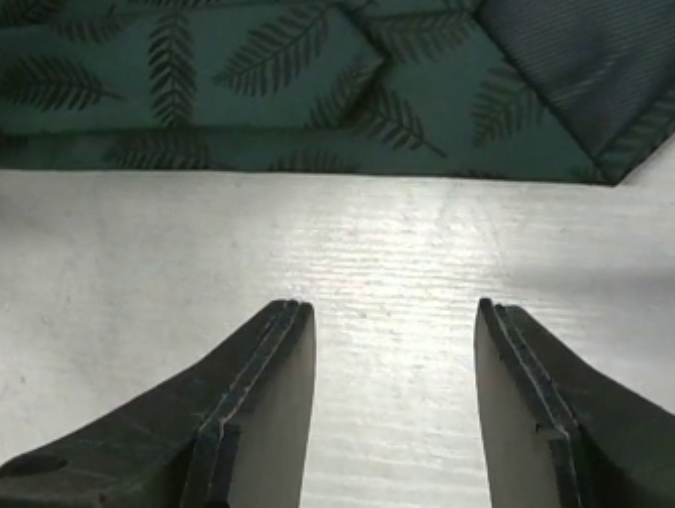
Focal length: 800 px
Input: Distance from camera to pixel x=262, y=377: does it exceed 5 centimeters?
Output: Yes.
